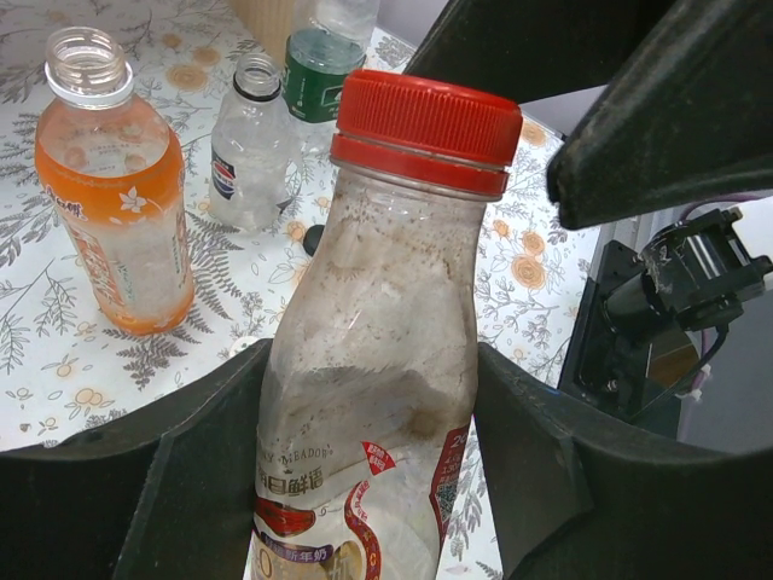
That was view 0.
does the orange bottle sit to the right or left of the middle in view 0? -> left
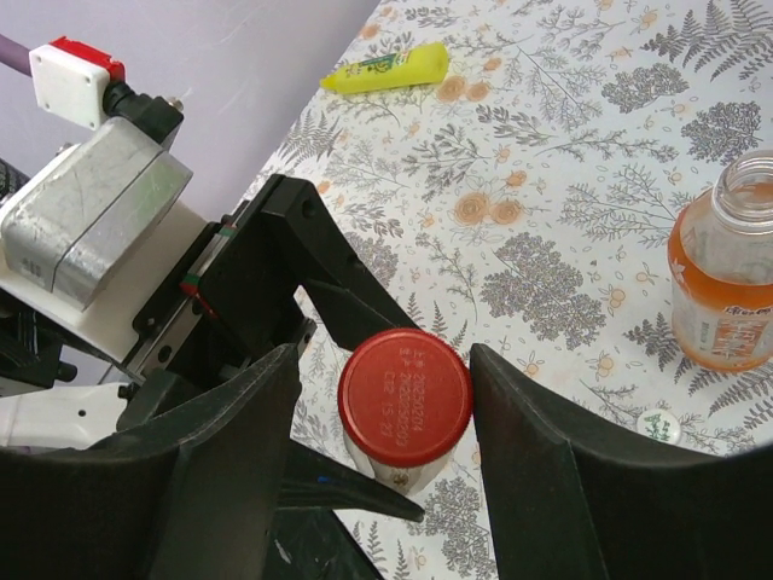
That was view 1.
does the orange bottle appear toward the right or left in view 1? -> right
